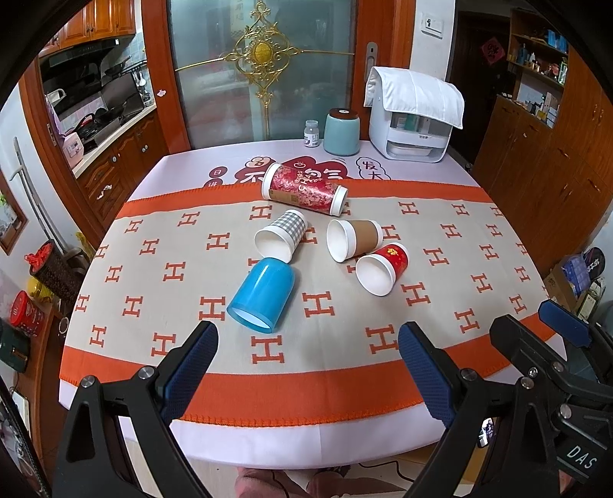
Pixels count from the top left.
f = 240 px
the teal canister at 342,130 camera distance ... 0.618 meters.
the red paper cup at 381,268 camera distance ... 0.357 meters.
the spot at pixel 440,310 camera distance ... 0.364 meters.
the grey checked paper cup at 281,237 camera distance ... 0.375 meters.
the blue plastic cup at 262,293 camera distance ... 0.324 meters.
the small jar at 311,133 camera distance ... 0.691 meters.
